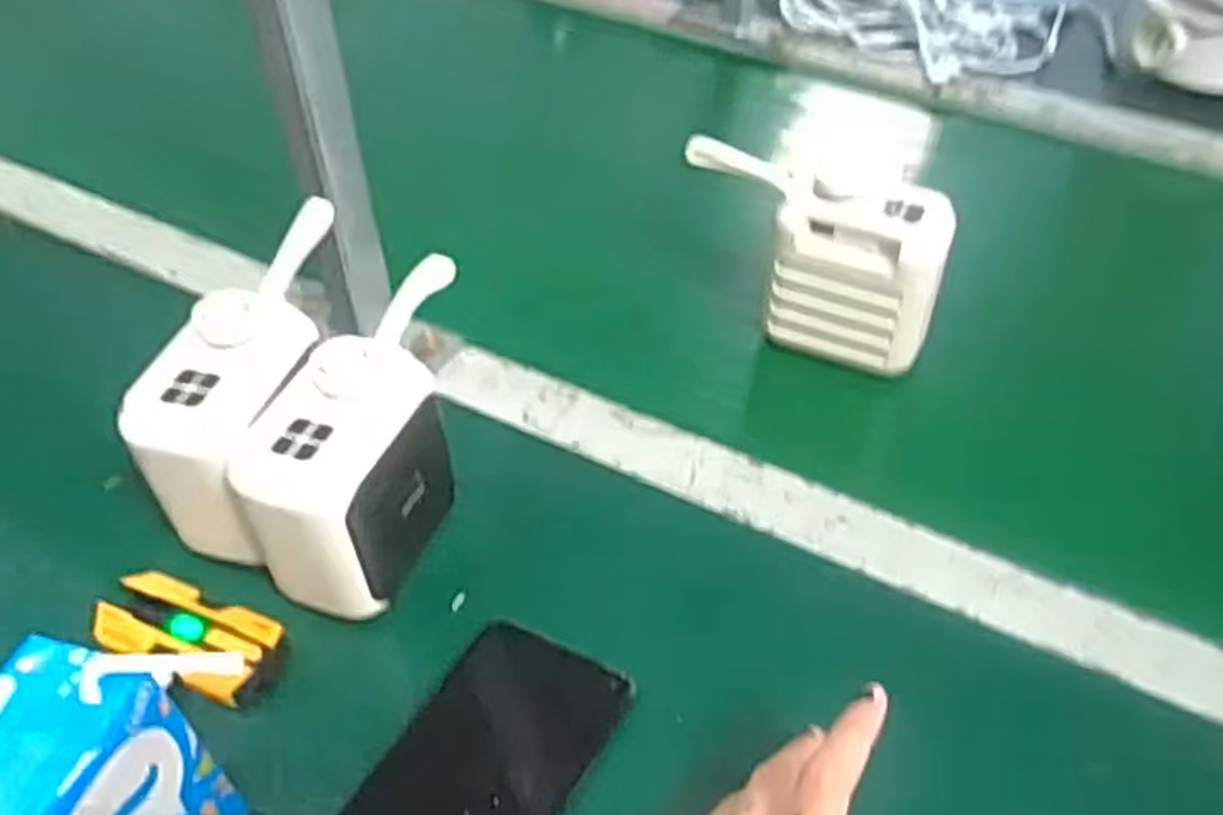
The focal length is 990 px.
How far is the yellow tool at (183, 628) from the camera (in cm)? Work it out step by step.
Opposite edges: (97, 600), (278, 677)
Actual size parallel to the image plane ~ 8.2 cm
Size in pixels = sqrt((278 - 97)**2 + (677 - 600)**2) = 197 px
Depth = focal length * actual size / size in pixels = 990 * 8.2 / 197 = 41.2 cm
